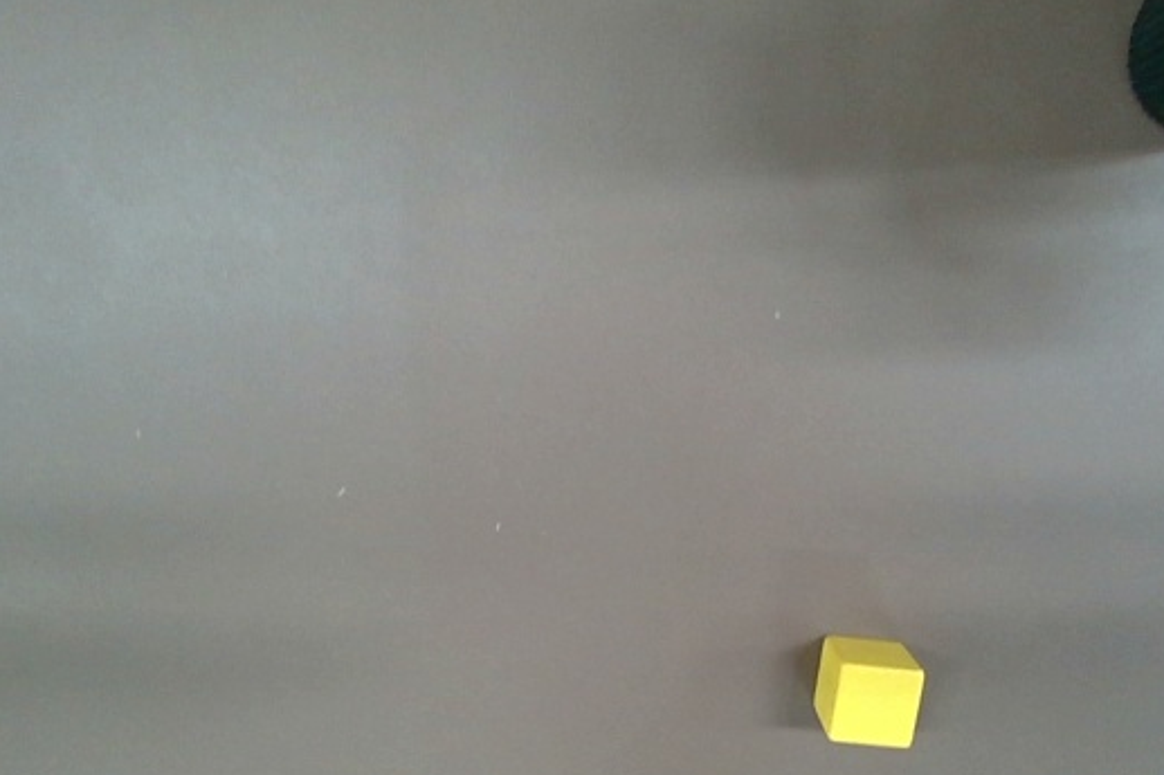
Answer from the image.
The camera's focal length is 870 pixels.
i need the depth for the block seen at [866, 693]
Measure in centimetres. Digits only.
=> 50.7
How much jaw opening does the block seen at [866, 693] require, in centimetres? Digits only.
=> 6.5
